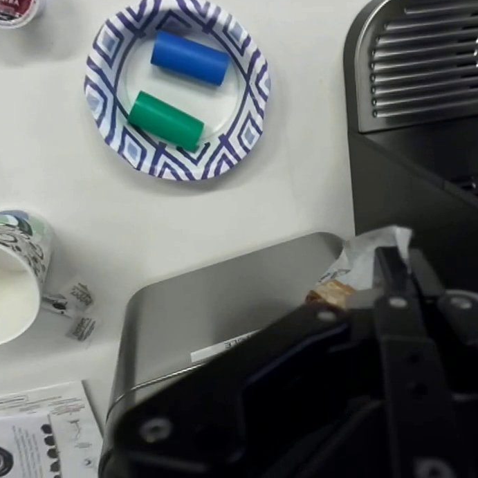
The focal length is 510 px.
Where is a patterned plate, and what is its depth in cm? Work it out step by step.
Position in the image: (171, 12)
Opposite edges: (87, 69), (264, 104)
Apparent size = √((264 - 87)² + (104 - 69)²) = 180 px
True size ≈ 14.5 cm
Depth = focal length × true size / apparent size = 510 × 14.5 / 180 = 41.1 cm
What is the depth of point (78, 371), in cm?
53.2
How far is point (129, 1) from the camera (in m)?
0.422
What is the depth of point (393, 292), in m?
0.135
